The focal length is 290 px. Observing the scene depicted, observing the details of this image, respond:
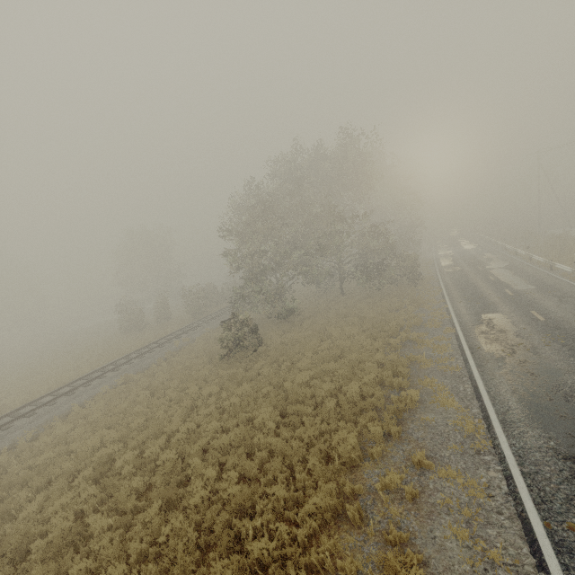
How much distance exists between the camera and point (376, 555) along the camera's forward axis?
19.2ft

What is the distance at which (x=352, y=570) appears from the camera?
5.58m

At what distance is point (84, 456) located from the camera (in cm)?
1109

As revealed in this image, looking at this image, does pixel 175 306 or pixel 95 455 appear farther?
pixel 175 306

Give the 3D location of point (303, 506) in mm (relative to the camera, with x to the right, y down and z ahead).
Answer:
(411, 5716, 7512)

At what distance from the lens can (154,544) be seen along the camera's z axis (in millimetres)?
7348

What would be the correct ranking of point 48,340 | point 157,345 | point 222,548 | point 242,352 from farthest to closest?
point 48,340, point 157,345, point 242,352, point 222,548

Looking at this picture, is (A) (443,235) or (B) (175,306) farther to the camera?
(A) (443,235)

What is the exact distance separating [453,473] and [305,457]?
4106 mm

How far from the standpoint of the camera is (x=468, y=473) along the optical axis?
283 inches

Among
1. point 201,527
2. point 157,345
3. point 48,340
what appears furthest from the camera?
point 48,340

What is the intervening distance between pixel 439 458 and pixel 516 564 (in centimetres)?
263

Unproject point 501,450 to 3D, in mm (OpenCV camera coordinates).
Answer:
(5569, 4238, 7473)

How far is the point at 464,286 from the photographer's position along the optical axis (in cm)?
2327

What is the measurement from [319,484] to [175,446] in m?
5.53

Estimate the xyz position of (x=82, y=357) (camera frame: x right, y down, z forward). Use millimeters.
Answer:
(-19492, 6611, 27297)

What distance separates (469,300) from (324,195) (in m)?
13.1

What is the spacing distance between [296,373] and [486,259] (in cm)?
2894

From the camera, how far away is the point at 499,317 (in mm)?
15539

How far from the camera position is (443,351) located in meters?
13.6

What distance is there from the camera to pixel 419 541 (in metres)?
5.93

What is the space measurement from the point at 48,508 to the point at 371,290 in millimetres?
25793

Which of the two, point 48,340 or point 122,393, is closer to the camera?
point 122,393
